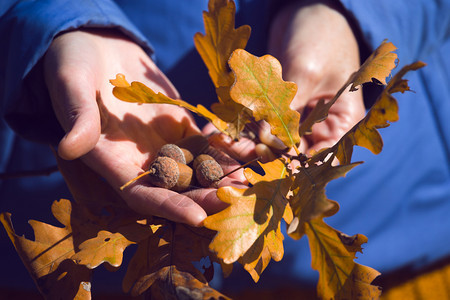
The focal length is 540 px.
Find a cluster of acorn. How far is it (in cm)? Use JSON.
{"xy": [183, 166], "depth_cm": 31.6}
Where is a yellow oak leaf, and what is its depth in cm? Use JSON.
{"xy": [253, 219], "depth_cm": 25.9}
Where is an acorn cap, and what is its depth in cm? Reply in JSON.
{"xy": [164, 172], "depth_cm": 29.6}
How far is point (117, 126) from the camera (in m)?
0.34
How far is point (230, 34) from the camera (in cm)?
31.6
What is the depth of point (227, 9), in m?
0.31
